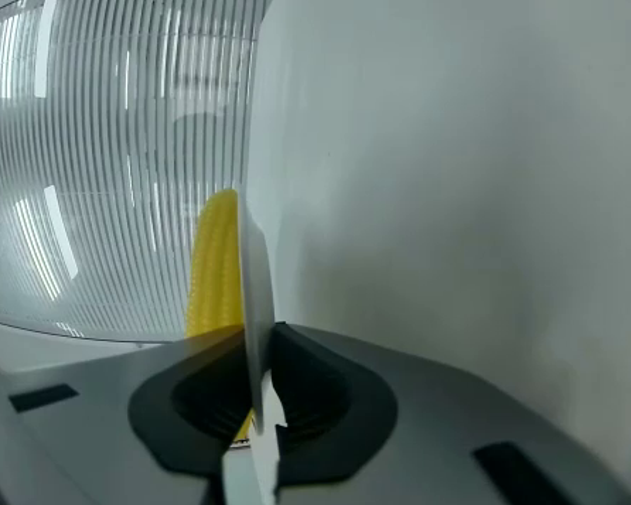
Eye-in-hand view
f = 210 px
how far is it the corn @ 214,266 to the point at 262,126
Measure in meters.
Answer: 0.290
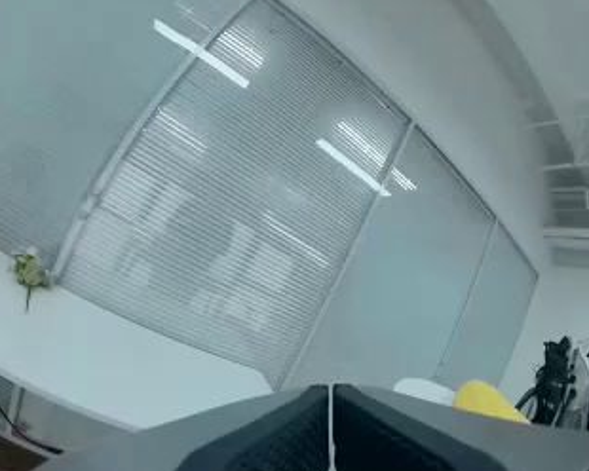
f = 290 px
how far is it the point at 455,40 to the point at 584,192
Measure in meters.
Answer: 2.072
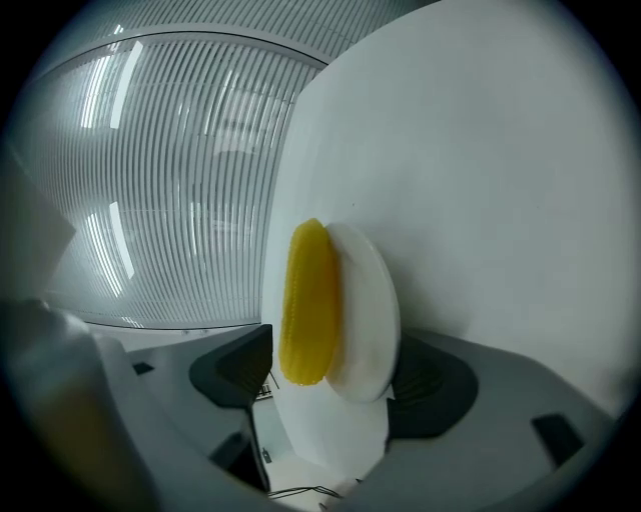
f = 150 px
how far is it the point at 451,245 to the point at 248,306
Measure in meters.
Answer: 0.747
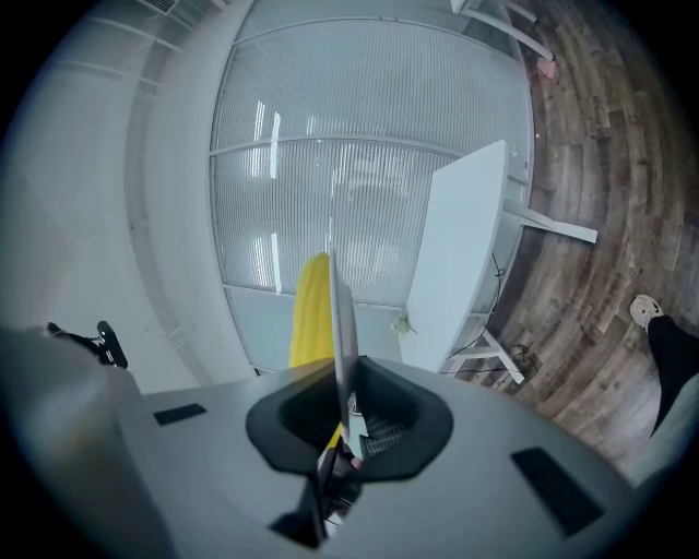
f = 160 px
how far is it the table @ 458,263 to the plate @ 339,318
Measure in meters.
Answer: 0.627
